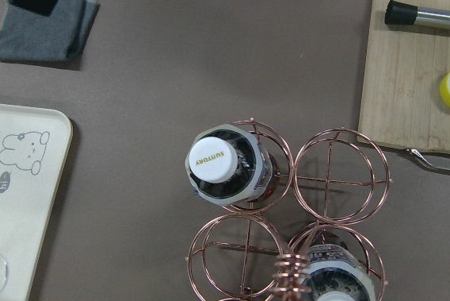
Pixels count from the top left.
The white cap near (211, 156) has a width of 0.039 metres.
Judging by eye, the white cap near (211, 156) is 0.291 metres from the camera.
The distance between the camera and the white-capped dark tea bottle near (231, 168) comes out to 0.288 metres.
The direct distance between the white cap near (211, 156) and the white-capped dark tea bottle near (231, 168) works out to 0.018 metres.
